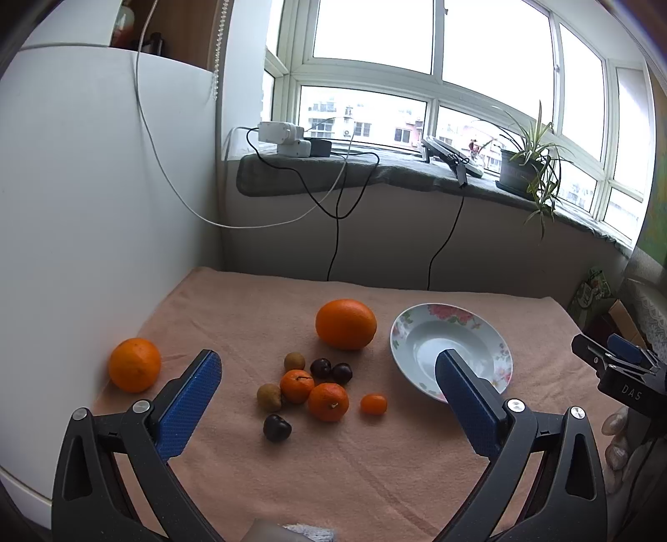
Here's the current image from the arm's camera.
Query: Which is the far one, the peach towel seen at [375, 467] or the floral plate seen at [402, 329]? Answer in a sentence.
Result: Seen from the camera, of the peach towel seen at [375, 467] and the floral plate seen at [402, 329] the further one is the floral plate.
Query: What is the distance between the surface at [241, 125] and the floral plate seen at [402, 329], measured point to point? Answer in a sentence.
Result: The distance of the surface at [241, 125] from the floral plate seen at [402, 329] is about 23.5 in.
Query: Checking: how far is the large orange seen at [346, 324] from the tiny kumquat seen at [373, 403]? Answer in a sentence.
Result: The large orange seen at [346, 324] and the tiny kumquat seen at [373, 403] sit about 3.9 in from each other.
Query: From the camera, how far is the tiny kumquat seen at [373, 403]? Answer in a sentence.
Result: The tiny kumquat seen at [373, 403] has a depth from the camera of 9.4 in.
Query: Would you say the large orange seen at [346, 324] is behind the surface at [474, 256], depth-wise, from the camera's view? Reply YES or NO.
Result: NO.
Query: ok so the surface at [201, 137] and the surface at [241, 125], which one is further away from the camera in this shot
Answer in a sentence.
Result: Out of the surface at [201, 137] and the surface at [241, 125], the one further from the camera is the surface at [241, 125].
